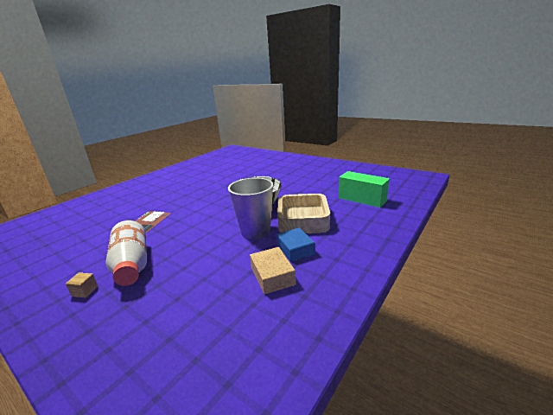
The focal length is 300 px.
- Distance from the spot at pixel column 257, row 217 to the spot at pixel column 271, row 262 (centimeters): 10cm
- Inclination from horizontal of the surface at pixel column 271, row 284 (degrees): 90 deg
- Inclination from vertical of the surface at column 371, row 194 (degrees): 0 deg
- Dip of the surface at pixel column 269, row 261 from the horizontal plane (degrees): 0 deg
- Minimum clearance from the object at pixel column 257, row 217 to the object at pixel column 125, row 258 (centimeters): 14cm
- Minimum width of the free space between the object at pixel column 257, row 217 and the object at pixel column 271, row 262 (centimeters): 7cm
